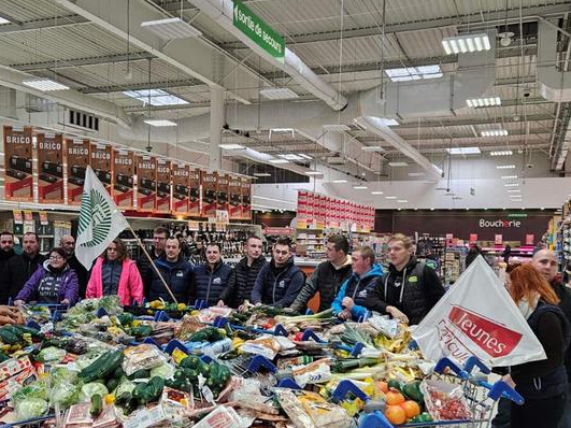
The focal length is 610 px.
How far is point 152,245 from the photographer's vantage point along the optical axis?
37.0ft

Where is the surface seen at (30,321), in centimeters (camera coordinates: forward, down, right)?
(445, 81, -194)

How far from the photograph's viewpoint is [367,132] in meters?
23.3

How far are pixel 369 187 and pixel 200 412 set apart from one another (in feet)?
97.5

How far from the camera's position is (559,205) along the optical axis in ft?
89.1

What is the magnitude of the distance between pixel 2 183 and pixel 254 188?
14034mm

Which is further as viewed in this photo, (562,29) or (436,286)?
(562,29)

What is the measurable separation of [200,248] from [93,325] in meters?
7.63

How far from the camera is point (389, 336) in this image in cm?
358

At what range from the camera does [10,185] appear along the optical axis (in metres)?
8.29

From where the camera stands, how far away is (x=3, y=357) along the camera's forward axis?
332 centimetres

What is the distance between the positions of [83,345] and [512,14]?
999 cm

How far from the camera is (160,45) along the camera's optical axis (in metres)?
10.6

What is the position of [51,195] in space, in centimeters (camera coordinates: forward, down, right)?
(892, -29, -352)

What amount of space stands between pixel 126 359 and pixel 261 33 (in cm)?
574

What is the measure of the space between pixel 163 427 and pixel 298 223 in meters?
15.1

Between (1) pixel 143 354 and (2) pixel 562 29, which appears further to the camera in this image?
(2) pixel 562 29

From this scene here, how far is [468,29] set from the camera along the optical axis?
1149cm

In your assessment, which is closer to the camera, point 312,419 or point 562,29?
point 312,419

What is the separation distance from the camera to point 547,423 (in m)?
3.47

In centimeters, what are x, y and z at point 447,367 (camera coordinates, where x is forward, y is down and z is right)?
(284, 71, 75)

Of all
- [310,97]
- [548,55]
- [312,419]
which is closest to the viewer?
[312,419]

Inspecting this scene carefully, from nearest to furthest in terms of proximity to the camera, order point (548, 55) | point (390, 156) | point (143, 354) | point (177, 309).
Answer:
point (143, 354)
point (177, 309)
point (548, 55)
point (390, 156)
